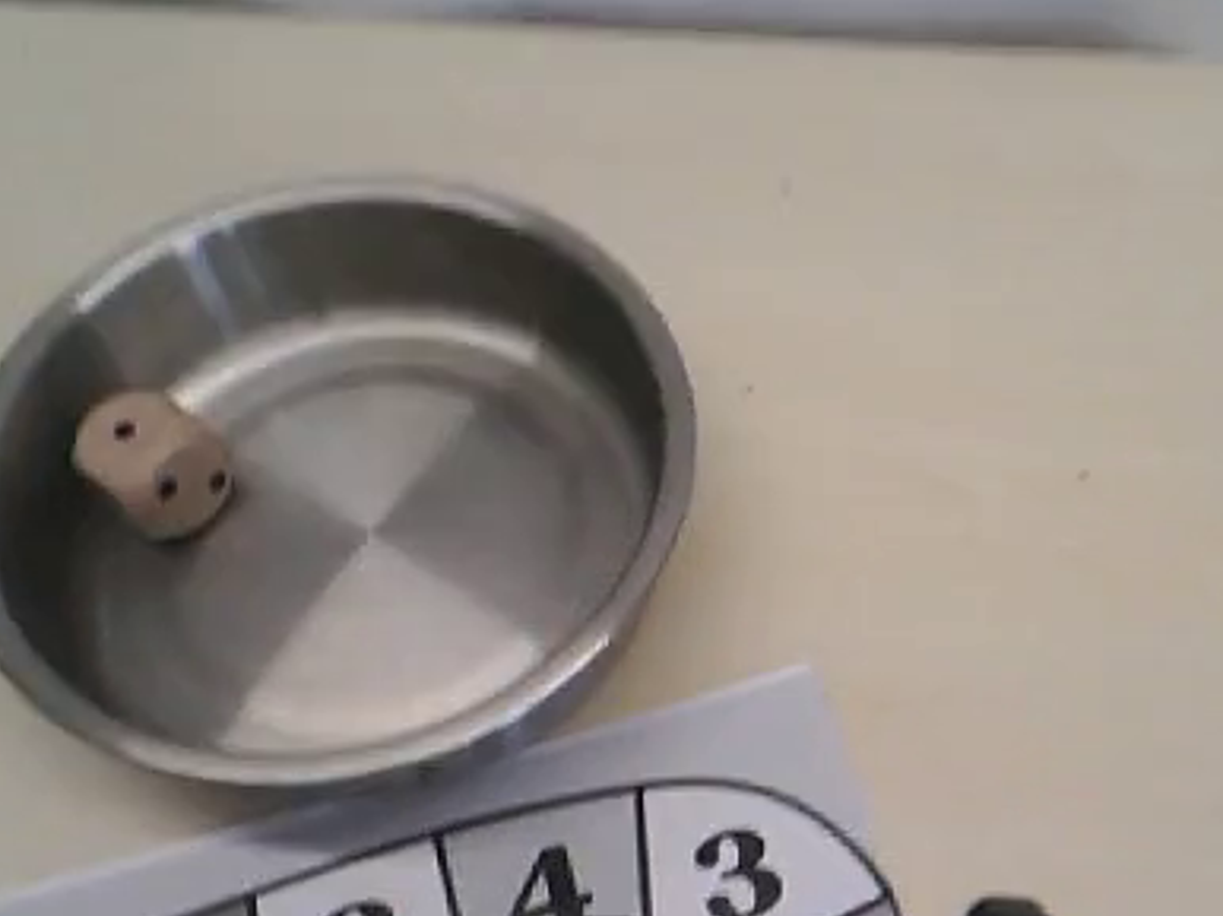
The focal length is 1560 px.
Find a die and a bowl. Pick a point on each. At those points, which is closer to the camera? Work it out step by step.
Die: at (147, 451), depth ≈ 40.0 cm
Bowl: at (441, 388), depth ≈ 44.4 cm
Depths: 40.0 < 44.4
Answer: die
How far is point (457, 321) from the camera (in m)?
0.448
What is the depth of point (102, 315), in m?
0.413
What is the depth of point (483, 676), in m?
0.401
